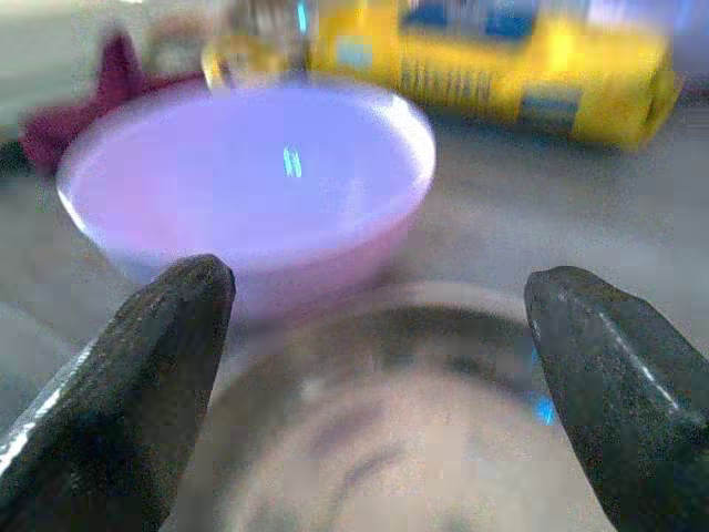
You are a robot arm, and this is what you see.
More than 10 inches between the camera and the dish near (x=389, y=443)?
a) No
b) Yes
a
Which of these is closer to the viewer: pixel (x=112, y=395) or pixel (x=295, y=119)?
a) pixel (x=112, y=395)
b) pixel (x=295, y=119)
a
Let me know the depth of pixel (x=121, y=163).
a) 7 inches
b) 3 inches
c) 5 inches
a
